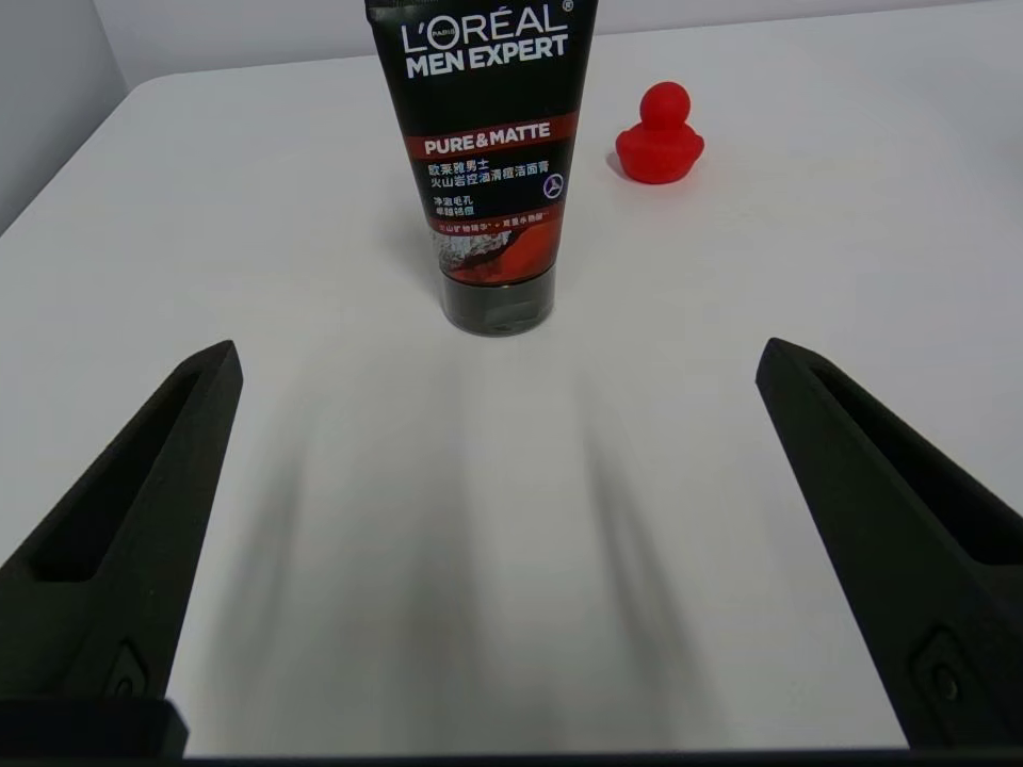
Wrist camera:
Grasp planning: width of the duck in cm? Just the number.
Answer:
3.7
